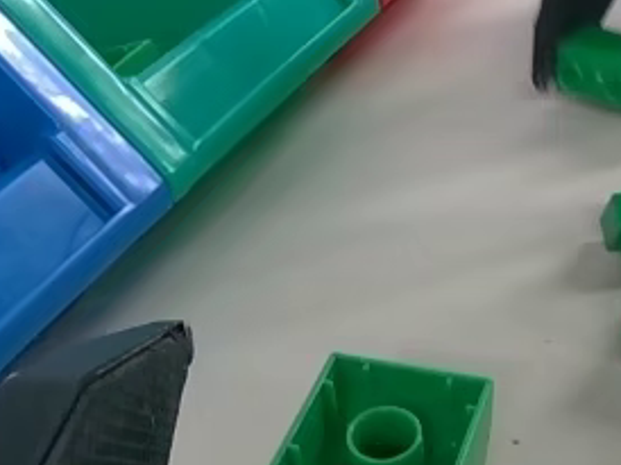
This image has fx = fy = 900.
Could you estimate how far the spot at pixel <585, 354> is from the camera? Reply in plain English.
I'd estimate 19.1 cm.
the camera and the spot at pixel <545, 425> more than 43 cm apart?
No
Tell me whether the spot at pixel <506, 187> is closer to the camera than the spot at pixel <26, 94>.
No
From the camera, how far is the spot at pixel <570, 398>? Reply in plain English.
Around 18.1 cm.
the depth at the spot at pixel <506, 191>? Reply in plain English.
About 24.6 cm.
